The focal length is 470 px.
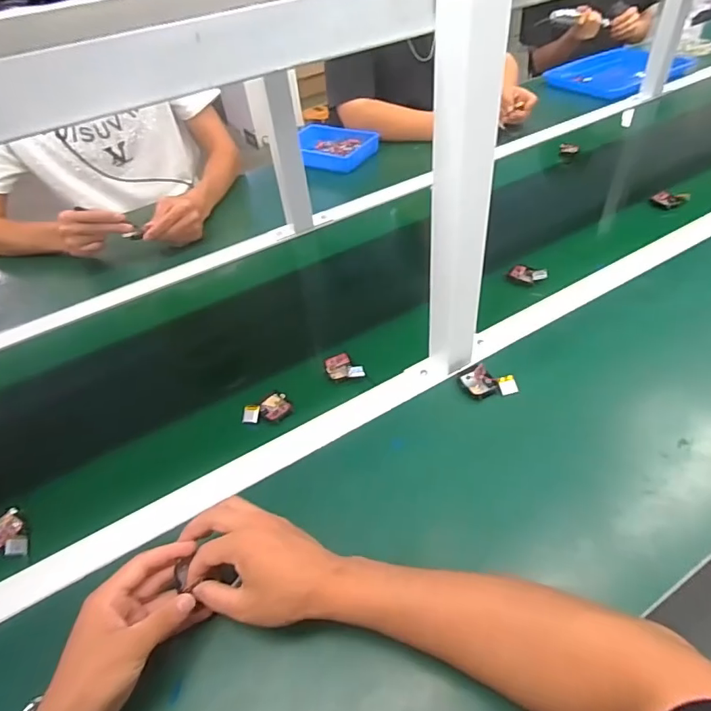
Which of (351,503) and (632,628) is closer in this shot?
(632,628)

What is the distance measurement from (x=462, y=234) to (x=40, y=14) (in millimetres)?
349

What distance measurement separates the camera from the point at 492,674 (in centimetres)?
33.3

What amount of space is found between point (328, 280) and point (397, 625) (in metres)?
0.725

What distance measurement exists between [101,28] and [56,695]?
0.446 metres

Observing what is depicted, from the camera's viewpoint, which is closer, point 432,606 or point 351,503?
point 432,606

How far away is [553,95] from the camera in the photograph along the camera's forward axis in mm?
1173

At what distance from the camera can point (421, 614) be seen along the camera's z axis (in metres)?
0.358

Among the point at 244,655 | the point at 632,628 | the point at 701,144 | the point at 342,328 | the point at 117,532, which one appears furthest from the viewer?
the point at 701,144

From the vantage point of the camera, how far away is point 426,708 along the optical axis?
36.3 centimetres

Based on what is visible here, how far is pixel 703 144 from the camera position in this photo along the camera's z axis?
2055 mm

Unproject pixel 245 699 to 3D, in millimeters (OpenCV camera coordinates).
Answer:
(-88, 276, 380)

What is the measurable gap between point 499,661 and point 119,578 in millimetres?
296

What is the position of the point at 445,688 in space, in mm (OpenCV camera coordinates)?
(71, 261, 371)

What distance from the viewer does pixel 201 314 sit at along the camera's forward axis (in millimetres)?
1131

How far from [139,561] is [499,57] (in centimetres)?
49.4

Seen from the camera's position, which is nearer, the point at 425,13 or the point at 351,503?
the point at 425,13

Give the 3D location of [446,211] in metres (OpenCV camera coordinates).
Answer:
(0.086, -0.137, 0.450)

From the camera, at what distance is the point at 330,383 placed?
0.597 m

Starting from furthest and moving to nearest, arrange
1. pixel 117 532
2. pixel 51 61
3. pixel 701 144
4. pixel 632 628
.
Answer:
pixel 701 144, pixel 117 532, pixel 632 628, pixel 51 61

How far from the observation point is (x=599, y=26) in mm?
1322

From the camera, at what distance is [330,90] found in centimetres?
113.4

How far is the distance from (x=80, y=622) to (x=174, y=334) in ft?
2.834
